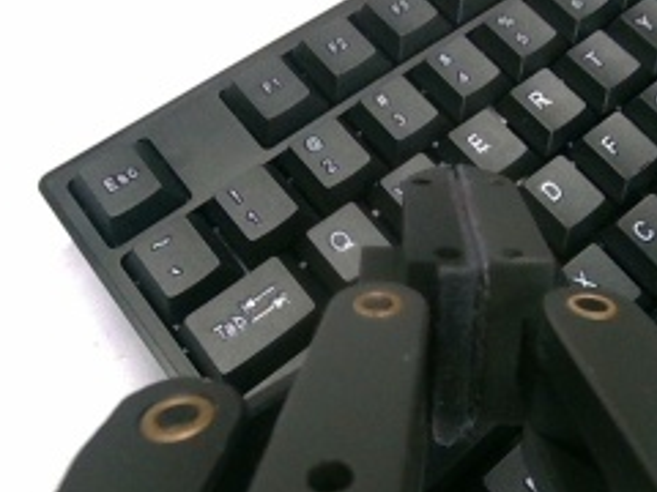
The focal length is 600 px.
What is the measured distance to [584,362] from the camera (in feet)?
0.211

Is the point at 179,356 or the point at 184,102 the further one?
the point at 184,102

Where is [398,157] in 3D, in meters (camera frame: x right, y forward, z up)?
(0.016, 0.130, 0.019)

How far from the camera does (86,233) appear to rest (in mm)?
129

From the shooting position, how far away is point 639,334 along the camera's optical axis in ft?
0.224

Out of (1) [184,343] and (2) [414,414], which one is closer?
(2) [414,414]

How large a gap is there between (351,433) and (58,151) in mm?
128

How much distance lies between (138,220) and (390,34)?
2.79 inches

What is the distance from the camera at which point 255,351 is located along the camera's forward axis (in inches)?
4.42

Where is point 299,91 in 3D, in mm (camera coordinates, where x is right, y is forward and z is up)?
(-6, 135, 34)

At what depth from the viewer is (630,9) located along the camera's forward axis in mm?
139

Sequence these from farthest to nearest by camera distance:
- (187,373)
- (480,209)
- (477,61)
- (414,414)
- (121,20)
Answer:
1. (121,20)
2. (477,61)
3. (187,373)
4. (480,209)
5. (414,414)

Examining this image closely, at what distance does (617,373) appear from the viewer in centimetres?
6.2

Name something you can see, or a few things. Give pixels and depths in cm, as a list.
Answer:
- black keyboard (598, 97): 13.2 cm

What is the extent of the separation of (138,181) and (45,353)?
0.044 metres

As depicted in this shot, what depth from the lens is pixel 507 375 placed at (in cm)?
8.6

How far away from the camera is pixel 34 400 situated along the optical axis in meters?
0.133

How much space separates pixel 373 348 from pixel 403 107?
0.249 feet
